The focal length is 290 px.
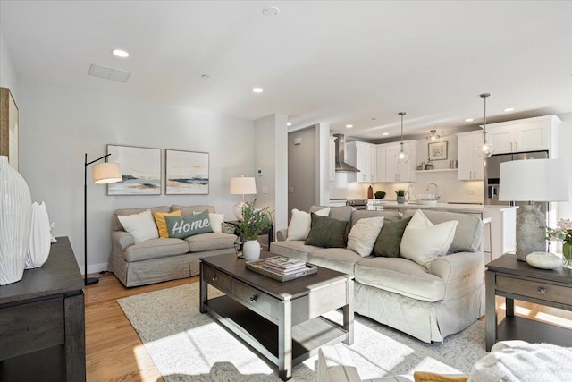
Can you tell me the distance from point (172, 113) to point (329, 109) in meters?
2.64

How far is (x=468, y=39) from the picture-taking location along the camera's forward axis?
272 cm

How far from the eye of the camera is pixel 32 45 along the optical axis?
283 centimetres

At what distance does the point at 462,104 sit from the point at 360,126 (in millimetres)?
2111

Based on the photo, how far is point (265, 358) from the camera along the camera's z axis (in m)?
2.03

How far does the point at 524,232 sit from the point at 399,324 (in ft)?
3.71

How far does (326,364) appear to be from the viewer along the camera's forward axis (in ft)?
3.23

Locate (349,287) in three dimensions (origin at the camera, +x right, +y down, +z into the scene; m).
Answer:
(0.47, 0.72, 2.17)

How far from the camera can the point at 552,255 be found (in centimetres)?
195

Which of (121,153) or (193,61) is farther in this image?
(121,153)

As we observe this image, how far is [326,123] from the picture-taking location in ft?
20.0

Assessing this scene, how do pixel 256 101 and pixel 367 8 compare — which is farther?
pixel 256 101

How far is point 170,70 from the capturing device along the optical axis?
341 cm

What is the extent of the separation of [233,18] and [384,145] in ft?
20.4

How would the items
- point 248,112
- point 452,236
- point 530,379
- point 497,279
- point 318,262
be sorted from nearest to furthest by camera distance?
point 530,379 → point 497,279 → point 452,236 → point 318,262 → point 248,112

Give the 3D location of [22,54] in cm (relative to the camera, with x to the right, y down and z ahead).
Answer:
(-270, -141, 301)

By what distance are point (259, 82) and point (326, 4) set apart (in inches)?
68.0

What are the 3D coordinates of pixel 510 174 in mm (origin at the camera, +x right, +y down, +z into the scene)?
(1569, -112, 2047)

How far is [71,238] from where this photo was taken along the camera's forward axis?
4039 millimetres

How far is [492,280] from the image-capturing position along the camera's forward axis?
203 cm

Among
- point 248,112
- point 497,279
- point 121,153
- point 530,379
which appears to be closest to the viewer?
point 530,379

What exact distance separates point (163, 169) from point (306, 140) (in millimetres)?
3047
